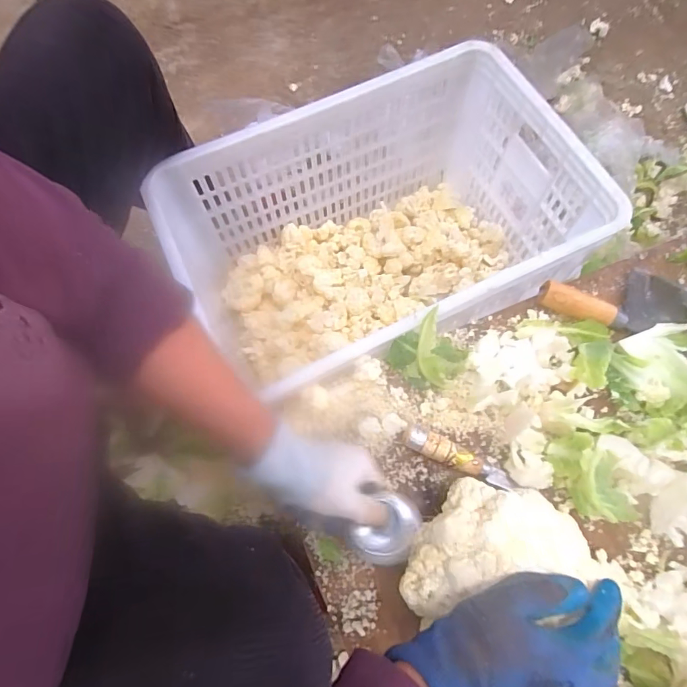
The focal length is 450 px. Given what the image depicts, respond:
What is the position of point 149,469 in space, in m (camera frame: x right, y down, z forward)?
(-0.298, 0.194, 0.699)

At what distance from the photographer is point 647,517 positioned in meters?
0.46

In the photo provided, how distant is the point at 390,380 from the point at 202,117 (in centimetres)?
83.1

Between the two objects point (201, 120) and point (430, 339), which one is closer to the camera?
point (430, 339)

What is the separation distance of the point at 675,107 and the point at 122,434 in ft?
4.36

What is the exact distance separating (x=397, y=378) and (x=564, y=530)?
0.22 meters

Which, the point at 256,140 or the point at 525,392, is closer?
the point at 525,392

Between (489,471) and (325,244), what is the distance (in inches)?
19.94

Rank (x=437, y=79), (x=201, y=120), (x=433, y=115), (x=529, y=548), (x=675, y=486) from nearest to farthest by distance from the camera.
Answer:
(x=529, y=548), (x=675, y=486), (x=437, y=79), (x=433, y=115), (x=201, y=120)

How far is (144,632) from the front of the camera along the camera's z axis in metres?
0.27

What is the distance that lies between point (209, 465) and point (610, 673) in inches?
23.27

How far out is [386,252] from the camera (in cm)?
78.7

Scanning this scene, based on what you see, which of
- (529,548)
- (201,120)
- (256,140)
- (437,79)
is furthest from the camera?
(201,120)

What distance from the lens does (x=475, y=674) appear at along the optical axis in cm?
30.3

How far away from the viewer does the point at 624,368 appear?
1.640 feet

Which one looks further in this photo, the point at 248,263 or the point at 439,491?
the point at 248,263

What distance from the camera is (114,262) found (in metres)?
0.30

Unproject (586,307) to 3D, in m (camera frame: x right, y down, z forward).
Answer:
(0.278, -0.041, 0.513)

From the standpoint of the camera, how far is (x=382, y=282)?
2.600 ft

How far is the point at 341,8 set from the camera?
110.9 centimetres

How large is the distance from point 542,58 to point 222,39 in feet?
2.44

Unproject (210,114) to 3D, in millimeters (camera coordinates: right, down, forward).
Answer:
(-295, -509, 1018)

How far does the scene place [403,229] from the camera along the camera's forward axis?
827mm
